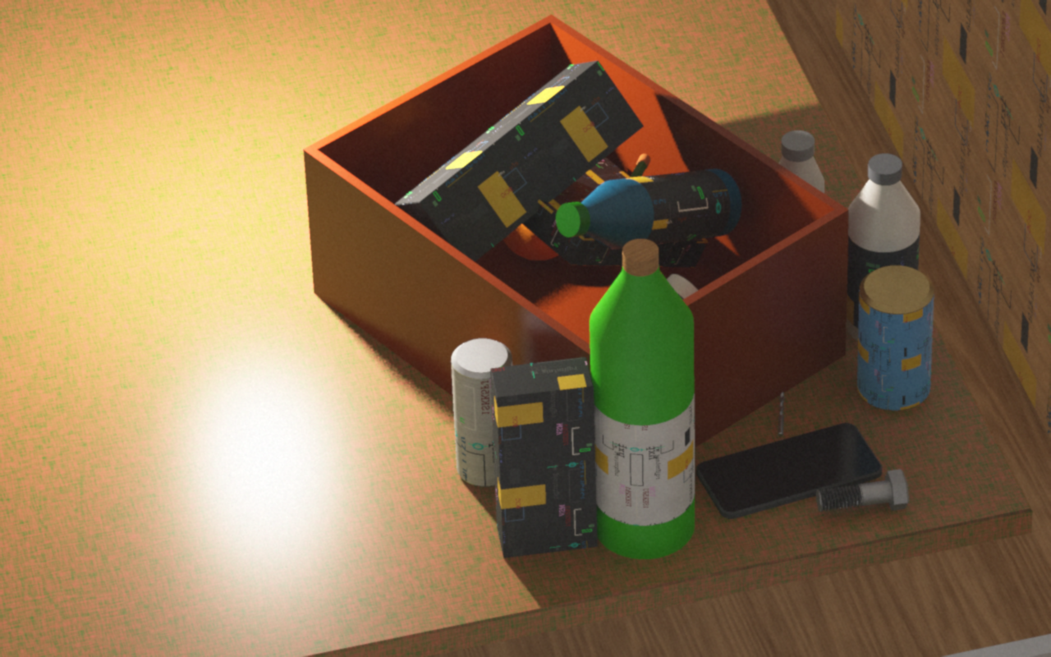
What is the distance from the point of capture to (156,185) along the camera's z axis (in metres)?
4.47

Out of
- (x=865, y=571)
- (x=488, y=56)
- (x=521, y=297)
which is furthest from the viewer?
(x=865, y=571)

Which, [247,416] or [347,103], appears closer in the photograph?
[247,416]

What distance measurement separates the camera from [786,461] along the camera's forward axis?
4.13 m

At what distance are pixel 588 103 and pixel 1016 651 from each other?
0.74m

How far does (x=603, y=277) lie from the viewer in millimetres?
4343

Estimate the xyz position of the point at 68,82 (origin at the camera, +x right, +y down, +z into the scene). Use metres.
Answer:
(-0.450, -0.242, 4.600)

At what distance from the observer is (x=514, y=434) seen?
13.019 feet

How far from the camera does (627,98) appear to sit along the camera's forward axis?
14.191ft

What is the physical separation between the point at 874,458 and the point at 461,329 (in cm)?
38.5

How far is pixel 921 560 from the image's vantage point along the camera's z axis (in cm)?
535.8

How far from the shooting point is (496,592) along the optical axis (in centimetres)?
402.7

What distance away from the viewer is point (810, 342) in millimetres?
4206

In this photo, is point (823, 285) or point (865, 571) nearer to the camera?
point (823, 285)

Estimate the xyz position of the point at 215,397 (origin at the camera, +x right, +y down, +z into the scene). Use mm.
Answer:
(-281, 63, 4233)

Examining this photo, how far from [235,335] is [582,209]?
1.272 ft

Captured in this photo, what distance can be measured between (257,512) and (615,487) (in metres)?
0.33
